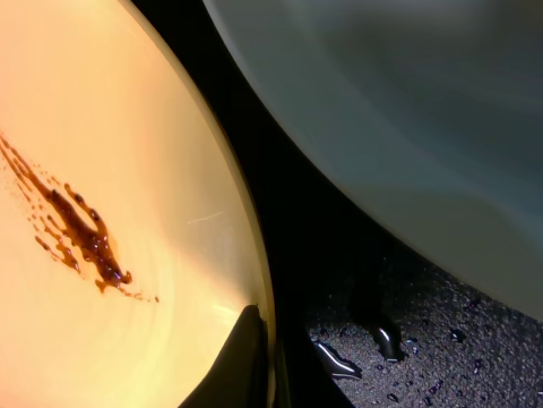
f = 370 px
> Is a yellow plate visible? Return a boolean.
True
